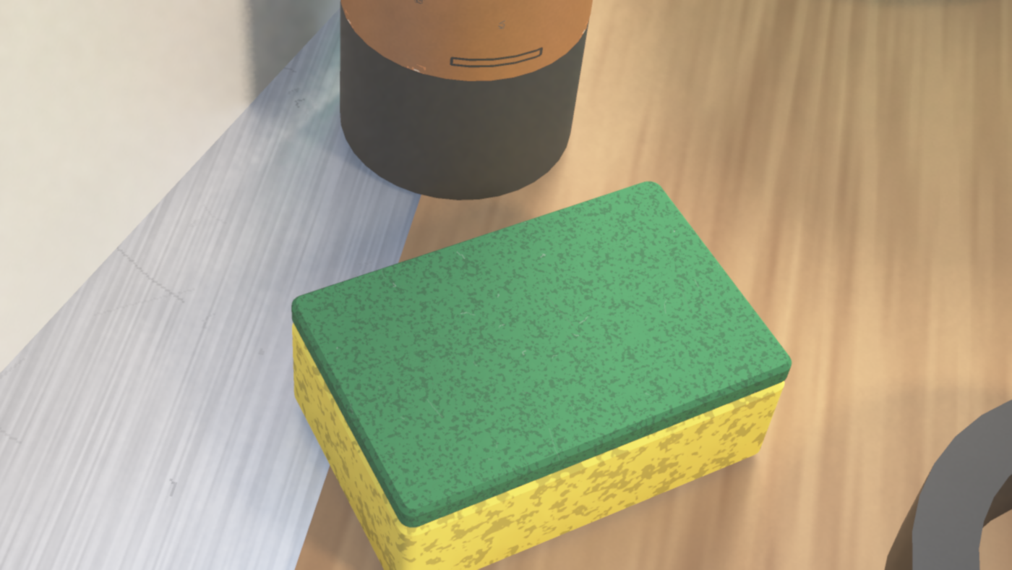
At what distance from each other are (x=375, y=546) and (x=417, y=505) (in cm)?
3.1

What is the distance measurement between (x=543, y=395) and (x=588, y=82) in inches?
5.25

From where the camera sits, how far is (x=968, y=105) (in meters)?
0.43

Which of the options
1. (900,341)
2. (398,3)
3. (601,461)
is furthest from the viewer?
(900,341)

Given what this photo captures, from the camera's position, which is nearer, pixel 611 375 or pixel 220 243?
pixel 611 375

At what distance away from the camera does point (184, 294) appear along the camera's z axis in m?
0.36

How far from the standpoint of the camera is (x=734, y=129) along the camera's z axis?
16.24 inches

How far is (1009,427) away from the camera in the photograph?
0.33 m

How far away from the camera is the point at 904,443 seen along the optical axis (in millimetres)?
353

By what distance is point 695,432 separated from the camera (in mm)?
322

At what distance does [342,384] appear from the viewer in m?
0.31

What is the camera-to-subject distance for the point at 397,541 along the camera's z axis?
0.30 metres

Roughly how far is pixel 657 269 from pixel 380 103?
83 millimetres

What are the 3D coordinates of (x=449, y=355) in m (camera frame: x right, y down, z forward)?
(-0.011, 0.014, 0.315)

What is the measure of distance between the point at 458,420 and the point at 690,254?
0.220 feet

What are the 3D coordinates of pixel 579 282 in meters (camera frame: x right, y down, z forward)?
(0.015, -0.001, 0.330)

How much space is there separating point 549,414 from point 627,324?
29mm

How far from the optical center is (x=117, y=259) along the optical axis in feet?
1.21

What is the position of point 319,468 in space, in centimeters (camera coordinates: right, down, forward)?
(-4.0, 3.9, 33.7)

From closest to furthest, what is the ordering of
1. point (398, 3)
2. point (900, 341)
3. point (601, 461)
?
point (601, 461) → point (398, 3) → point (900, 341)

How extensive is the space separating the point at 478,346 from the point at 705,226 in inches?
3.73

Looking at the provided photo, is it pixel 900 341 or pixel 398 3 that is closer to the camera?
pixel 398 3
